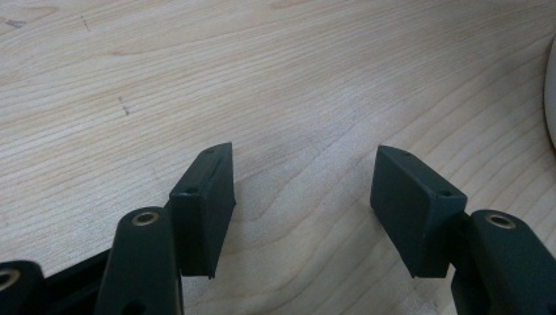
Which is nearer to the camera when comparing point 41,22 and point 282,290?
point 282,290

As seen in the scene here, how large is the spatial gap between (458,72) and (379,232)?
0.338ft

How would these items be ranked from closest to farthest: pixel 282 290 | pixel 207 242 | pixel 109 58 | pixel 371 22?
pixel 207 242 → pixel 282 290 → pixel 109 58 → pixel 371 22

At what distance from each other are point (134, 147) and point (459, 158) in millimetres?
140

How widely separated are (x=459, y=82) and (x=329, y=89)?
7.0 cm

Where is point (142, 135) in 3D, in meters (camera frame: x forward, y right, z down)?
(0.121, -0.058, -0.009)

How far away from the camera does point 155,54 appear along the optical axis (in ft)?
0.48

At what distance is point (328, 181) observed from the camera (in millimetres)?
116

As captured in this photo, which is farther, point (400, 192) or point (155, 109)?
point (155, 109)

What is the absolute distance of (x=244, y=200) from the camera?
4.33 inches

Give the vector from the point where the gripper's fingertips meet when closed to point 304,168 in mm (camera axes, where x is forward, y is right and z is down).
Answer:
(4, 1, -3)

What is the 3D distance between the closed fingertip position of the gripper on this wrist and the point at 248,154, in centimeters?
2.5

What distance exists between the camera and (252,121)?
12.8 centimetres

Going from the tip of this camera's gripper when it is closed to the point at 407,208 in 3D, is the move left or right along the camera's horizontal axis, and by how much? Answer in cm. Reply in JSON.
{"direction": "right", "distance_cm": 2.6}

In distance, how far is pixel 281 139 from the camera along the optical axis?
124 mm

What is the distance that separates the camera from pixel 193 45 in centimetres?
15.0

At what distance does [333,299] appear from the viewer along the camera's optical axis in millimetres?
94

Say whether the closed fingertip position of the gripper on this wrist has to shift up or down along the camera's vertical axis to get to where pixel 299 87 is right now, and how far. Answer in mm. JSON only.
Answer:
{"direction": "up", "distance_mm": 42}

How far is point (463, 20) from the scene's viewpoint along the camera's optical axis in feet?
0.57

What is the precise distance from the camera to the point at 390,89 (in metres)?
0.14

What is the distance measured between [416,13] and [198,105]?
14.4cm

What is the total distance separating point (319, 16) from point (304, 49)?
0.102ft

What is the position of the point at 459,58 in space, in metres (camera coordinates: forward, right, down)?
(0.156, 0.100, -0.055)

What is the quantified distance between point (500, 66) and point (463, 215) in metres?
0.13

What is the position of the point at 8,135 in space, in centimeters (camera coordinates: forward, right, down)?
(11.8, -11.2, -0.9)

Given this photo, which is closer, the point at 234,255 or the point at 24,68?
the point at 234,255

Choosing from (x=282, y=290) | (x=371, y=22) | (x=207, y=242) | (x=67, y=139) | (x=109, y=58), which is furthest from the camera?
(x=371, y=22)
